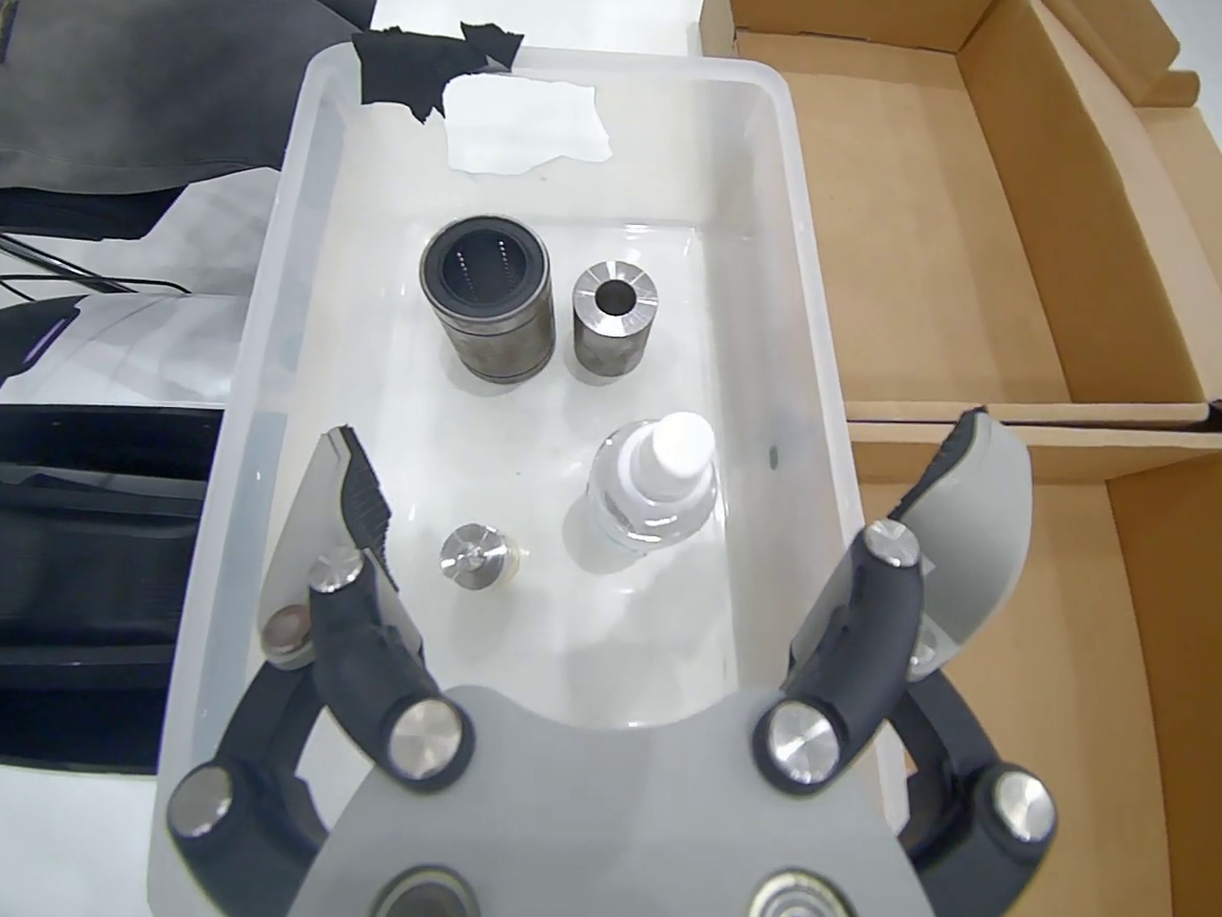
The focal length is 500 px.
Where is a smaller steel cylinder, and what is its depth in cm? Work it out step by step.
Position in the image: (612, 323)
Edges: (573, 319), (654, 319)
Apparent span = 654 - 573 = 81 px
True span ≈ 3.6 cm
Depth = focal length × true span / apparent span = 500 × 3.6 / 81 = 22.2 cm
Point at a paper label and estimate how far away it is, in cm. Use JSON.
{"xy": [523, 123], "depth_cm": 23.2}
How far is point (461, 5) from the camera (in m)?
0.349
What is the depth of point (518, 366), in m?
0.244
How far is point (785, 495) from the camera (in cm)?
19.6
